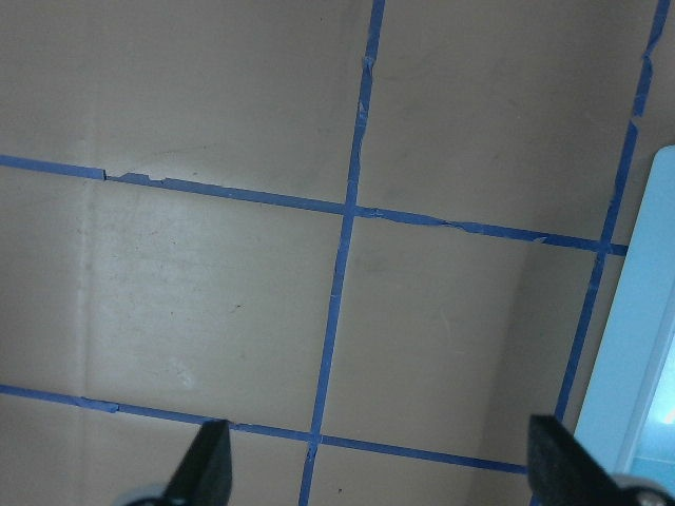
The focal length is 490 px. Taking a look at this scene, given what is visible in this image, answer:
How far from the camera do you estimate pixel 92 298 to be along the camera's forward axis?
488 mm

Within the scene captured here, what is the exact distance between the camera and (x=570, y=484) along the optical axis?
0.385ft

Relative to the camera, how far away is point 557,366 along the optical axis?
47.9cm

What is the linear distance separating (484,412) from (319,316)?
0.633 ft

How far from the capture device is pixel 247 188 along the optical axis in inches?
18.02

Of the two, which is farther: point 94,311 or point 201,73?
point 94,311

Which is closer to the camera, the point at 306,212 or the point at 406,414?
the point at 306,212

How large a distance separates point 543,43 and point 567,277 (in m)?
0.211

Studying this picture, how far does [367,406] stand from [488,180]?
251 millimetres

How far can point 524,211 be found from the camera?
0.450 m

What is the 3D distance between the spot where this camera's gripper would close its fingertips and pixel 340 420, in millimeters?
360

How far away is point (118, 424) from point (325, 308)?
0.255m

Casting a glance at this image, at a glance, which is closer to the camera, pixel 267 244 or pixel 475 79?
pixel 475 79

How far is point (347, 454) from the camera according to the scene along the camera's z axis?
51.0cm

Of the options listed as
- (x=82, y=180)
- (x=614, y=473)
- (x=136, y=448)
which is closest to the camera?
(x=614, y=473)

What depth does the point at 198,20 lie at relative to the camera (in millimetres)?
430

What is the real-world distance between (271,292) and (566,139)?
0.305 metres

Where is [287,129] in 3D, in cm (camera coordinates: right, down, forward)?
(-4.7, -11.3, 44.5)

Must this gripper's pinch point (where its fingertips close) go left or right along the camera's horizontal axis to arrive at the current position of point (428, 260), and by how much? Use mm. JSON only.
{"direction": "right", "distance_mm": 72}

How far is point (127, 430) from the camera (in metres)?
0.517

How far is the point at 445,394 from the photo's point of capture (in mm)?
491

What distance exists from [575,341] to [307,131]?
323mm

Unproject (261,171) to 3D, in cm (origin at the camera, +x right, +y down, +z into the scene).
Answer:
(-7.3, -7.6, 45.4)

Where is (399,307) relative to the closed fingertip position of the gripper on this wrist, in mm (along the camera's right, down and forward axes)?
(46, -5, 314)

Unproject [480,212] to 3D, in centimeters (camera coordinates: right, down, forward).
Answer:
(12.9, -3.7, 45.2)

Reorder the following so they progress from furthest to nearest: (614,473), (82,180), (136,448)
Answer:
(136,448), (82,180), (614,473)

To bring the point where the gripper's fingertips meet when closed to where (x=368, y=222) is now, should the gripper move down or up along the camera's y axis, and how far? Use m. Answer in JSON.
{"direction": "up", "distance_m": 0.086}
